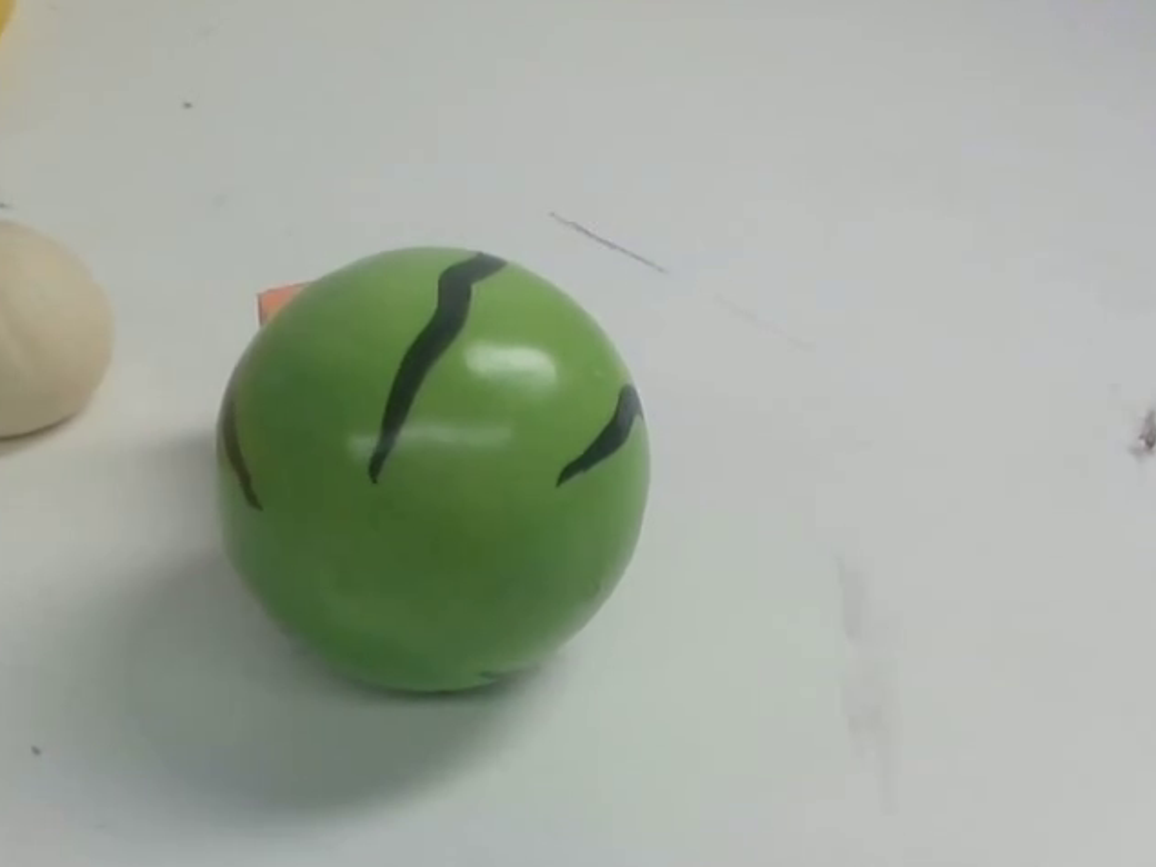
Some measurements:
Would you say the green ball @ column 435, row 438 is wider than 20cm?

No

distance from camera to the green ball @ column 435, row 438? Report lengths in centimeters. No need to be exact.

26cm

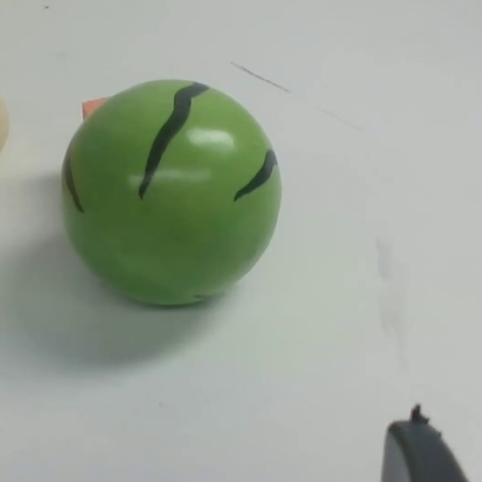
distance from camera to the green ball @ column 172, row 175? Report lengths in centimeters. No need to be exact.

26cm

